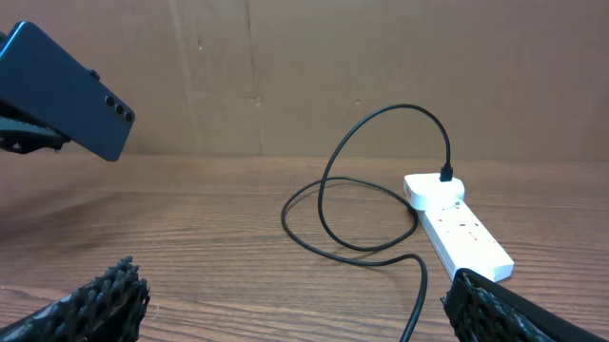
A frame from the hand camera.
The gripper is lined up with the phone near column 61, row 90 once it moves 10.3 inches left and 0.5 inches up.
The estimated depth of the socket near column 457, row 228 from the camera is 14.2 inches.
Measured from the camera, the phone near column 61, row 90 is 13.0 inches away.
